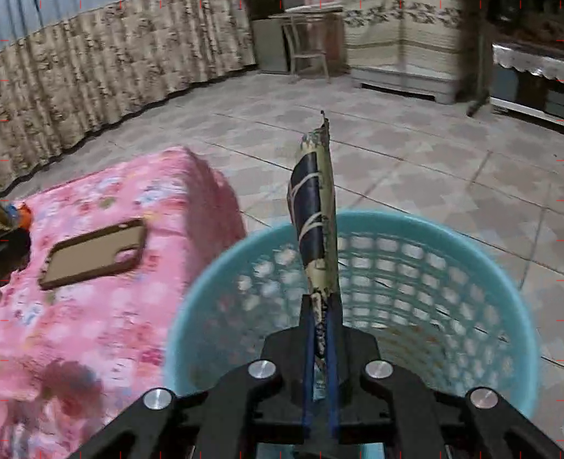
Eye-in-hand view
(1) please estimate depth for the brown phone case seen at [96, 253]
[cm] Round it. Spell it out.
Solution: thirty-four centimetres
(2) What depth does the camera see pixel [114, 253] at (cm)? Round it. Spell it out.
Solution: thirty-four centimetres
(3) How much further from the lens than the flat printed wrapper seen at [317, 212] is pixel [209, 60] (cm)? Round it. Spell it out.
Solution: two hundred forty-nine centimetres
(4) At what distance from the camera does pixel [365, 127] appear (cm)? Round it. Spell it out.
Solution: one hundred fifty-eight centimetres
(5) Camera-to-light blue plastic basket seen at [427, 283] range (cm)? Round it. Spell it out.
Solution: twenty-eight centimetres
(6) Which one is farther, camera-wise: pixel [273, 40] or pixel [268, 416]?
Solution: pixel [273, 40]
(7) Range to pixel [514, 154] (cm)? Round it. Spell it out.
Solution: one hundred twenty centimetres
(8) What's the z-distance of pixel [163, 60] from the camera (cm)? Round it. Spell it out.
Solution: two hundred thirty-eight centimetres
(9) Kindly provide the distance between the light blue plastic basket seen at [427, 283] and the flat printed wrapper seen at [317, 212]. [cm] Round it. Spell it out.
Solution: twenty centimetres
